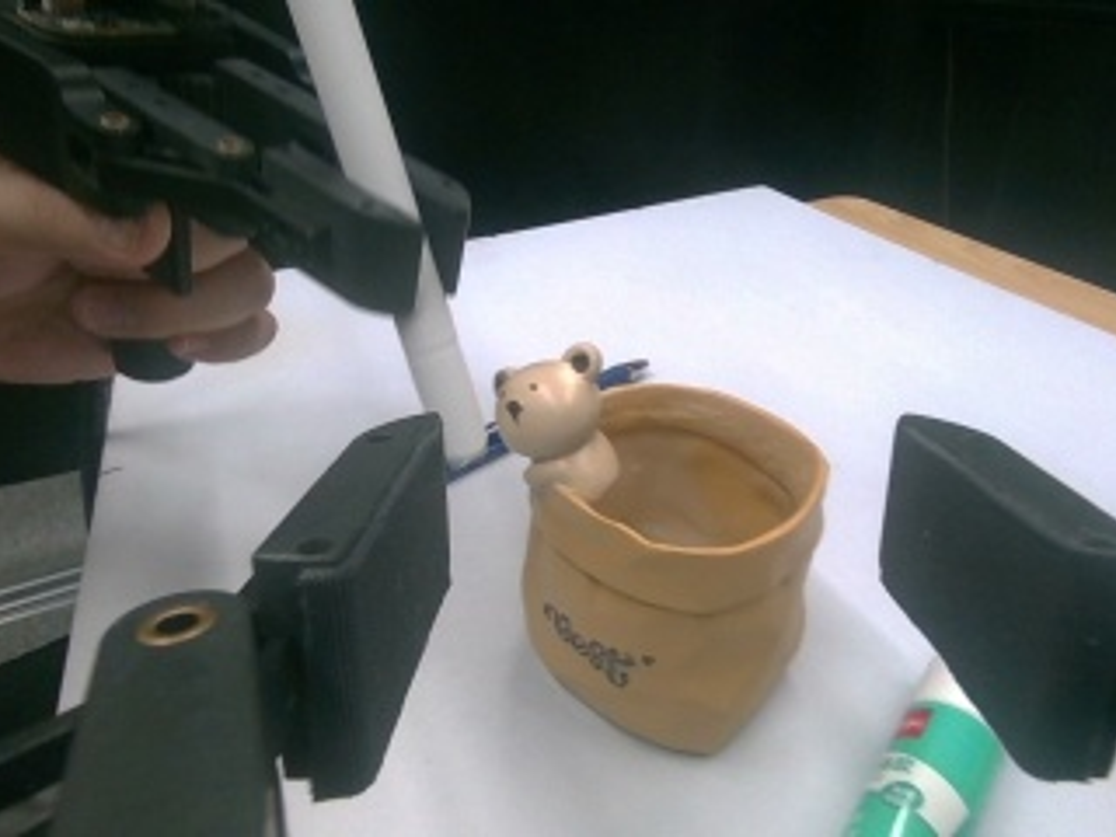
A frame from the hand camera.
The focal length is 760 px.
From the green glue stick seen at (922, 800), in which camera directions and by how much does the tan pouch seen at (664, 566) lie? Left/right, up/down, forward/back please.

5.9 cm to the left, 5.4 cm up, 0.0 cm forward

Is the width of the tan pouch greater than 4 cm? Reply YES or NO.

YES

